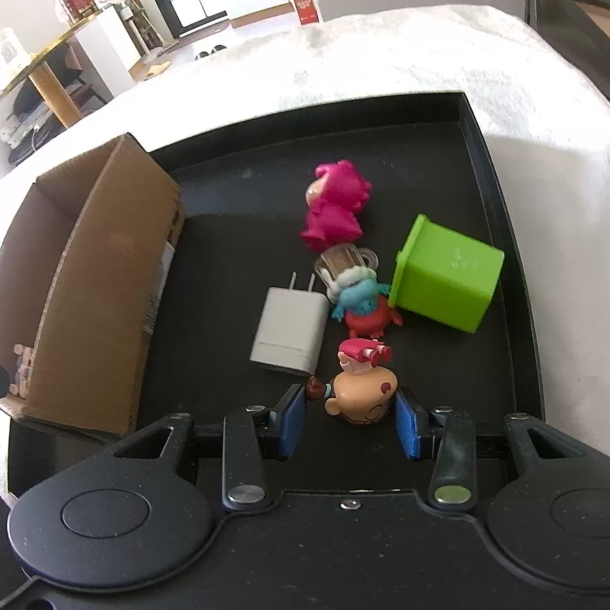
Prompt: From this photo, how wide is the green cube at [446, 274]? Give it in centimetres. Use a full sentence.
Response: To grasp the green cube at [446, 274], the gripper must open about 5.0 centimetres.

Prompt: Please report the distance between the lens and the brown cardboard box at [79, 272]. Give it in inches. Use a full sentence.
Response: The depth of the brown cardboard box at [79, 272] is 6.1 inches.

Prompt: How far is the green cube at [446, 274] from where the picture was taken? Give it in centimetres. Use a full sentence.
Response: The green cube at [446, 274] is at a depth of 16.0 centimetres.

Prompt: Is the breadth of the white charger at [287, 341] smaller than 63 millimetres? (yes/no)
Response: Yes

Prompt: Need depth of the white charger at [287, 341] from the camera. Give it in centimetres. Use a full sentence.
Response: Looking through the camera, the white charger at [287, 341] is about 19.0 centimetres away.

